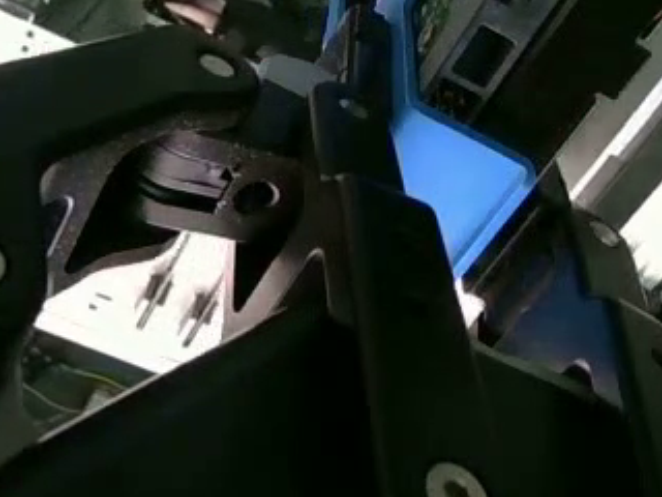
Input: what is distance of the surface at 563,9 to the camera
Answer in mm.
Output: 122
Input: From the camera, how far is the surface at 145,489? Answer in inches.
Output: 2.6
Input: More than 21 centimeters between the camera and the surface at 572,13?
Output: no
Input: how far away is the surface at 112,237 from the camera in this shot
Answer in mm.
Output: 103
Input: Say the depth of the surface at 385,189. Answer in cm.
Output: 9.9
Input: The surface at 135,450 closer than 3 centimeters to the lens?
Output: no
